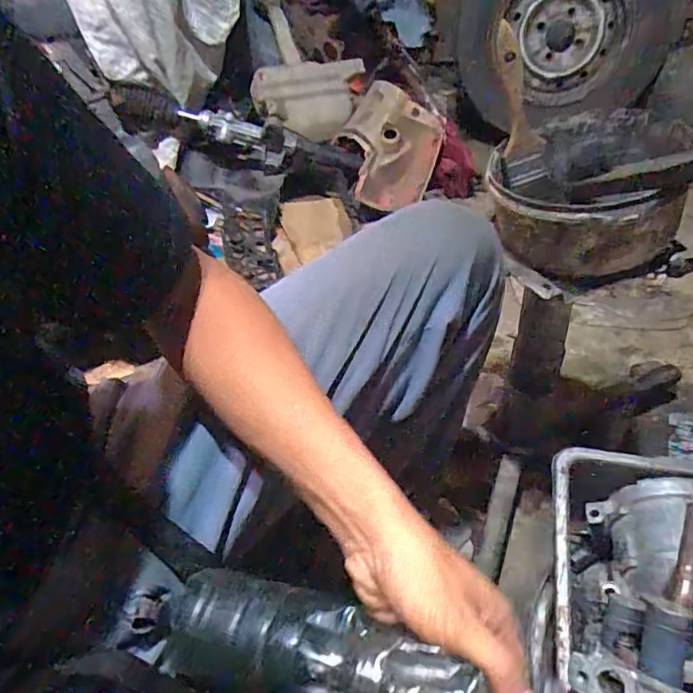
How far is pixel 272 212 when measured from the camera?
121.4 cm

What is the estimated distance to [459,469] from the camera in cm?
74.6

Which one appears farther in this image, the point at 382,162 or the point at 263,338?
the point at 382,162

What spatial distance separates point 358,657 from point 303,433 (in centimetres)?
13.6

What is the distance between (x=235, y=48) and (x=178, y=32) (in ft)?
0.435

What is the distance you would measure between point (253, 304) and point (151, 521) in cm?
18.8

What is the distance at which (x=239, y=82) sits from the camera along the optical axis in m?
1.279

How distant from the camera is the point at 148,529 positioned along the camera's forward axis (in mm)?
408

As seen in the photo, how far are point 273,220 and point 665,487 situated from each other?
957 mm

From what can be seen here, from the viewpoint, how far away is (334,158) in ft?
4.170

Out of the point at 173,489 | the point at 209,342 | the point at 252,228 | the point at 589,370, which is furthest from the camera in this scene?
the point at 252,228

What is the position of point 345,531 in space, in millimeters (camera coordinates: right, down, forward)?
(-1, 120, 344)

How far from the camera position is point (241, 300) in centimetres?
38.7

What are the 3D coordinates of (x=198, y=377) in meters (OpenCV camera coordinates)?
(-0.107, 0.023, 0.385)

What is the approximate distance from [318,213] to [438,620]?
1050mm

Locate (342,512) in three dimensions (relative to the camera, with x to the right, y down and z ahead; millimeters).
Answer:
(-3, 108, 344)

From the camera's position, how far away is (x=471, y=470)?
2.438 ft

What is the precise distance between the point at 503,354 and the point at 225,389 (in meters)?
0.746

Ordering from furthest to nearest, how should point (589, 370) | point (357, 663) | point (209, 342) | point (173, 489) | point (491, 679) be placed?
point (589, 370) → point (173, 489) → point (209, 342) → point (357, 663) → point (491, 679)

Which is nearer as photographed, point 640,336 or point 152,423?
point 152,423

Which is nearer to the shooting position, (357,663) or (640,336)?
(357,663)

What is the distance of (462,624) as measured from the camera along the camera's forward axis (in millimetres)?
288

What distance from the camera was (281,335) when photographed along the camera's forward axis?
15.29 inches
